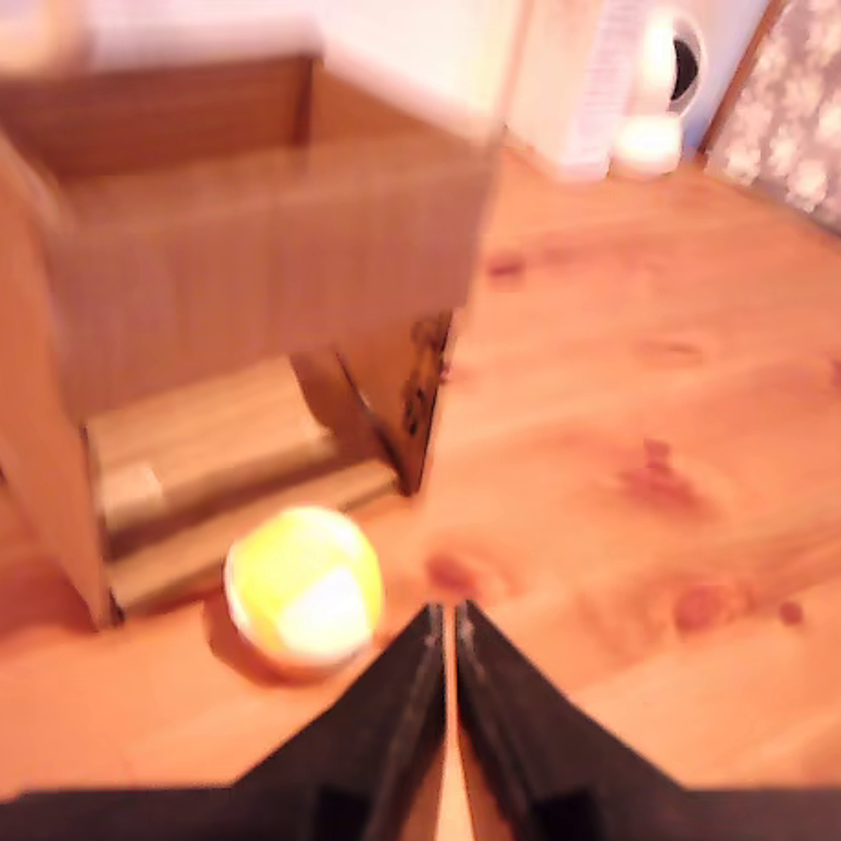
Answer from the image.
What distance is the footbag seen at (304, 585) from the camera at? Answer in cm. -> 29.0 centimetres
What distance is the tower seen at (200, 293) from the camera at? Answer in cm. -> 23.8 centimetres
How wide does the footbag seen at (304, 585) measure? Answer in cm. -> 5.8 centimetres
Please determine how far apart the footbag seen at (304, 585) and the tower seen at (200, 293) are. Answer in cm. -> 10.9 centimetres
